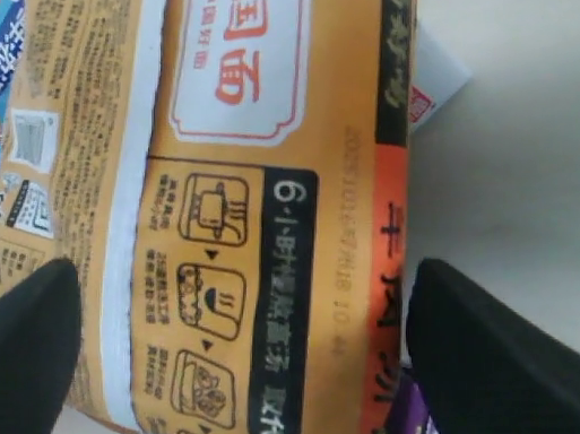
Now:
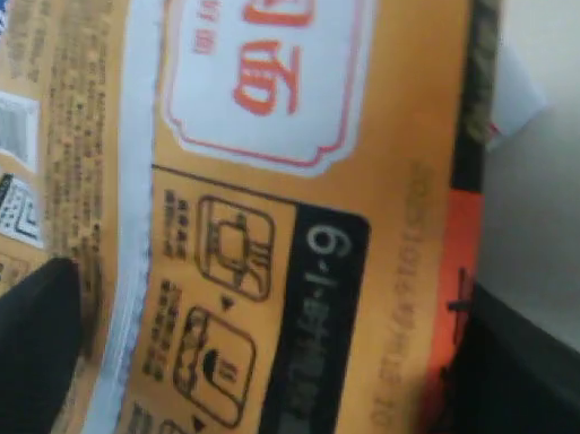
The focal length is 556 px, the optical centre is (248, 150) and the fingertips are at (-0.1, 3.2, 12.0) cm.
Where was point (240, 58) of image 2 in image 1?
[221, 66]
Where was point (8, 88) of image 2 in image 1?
[28, 106]
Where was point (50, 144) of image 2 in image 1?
[69, 147]
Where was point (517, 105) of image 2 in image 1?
[445, 79]
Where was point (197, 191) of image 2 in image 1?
[186, 171]
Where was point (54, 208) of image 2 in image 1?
[63, 200]
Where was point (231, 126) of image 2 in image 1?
[214, 116]
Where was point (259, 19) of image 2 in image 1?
[233, 36]
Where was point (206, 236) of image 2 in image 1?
[189, 205]
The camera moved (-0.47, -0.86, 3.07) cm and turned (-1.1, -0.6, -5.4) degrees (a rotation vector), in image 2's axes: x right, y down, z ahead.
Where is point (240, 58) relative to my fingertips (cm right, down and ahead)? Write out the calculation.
Match in image 1: (221, 66)
Lens distortion: small
With the camera's turn undone = (221, 66) rotated by (1.1, 0.6, 5.4) degrees = (235, 53)
Disparity in x = 235 − 240 = -5 px, too small to triangulate
Depth ≈ 10.3 cm
Right of the camera = (x − centre x) × depth ÷ focal length = (240 − 248) × 10.3 ÷ 556 = -0.1 cm
Down from the camera = (y − centre y) × depth ÷ focal length = (58 − 150) × 10.3 ÷ 556 = -1.7 cm
From the fingertips = (right, down, depth) − fingertips = (-0.1, -1.7, 10.3) − (-0.1, 3.2, 12.0) = (0.0, -4.9, -1.7) cm
If I closed now, would that point be between the fingertips? no
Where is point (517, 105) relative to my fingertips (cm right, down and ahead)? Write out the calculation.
Match in image 1: (445, 79)
Lens distortion: small
With the camera's turn undone = (445, 79) rotated by (1.1, 0.6, 5.4) degrees = (458, 87)
Disparity in x = 458 − 517 = -59 px
Pixels from centre = 458 − 248 = 210 px
Depth = (focal length × move right − pixels from centre × move ahead) ÷ disparity = (556 × (-0.47) − 210 × 3.07) ÷ (-59) = (-261.32 − 644.7) ÷ (-59) = -906.02 ÷ (-59) = 15.4 cm
Right of the camera = (x − centre x) × depth ÷ focal length = (517 − 248) × 15.4 ÷ 556 = 7.5 cm
Down from the camera = (y − centre y) × depth ÷ focal length = (105 − 150) × 15.4 ÷ 556 = -1.2 cm
From the fingertips = (right, down, depth) − fingertips = (7.5, -1.2, 15.4) − (-0.1, 3.2, 12.0) = (7.6, -4.4, 3.4) cm
If I closed now, would that point be between the fingertips? no
